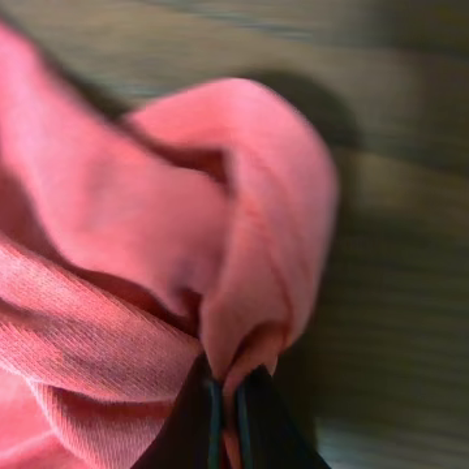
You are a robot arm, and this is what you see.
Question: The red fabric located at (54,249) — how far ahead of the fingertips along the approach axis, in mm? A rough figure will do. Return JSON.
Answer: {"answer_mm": 25}

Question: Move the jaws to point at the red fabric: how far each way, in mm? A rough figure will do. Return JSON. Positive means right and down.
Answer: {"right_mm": -44, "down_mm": -22}

